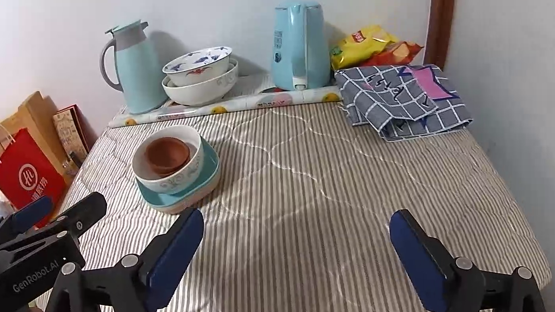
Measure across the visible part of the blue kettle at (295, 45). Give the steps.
Physical span ≈ 12.7 cm
Edges: (272, 47), (328, 44)
Span in pixels = sqrt((328 - 272)^2 + (47 - 44)^2) = 56 px
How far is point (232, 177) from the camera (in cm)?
38.9
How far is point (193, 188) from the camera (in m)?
0.33
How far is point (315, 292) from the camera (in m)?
0.25
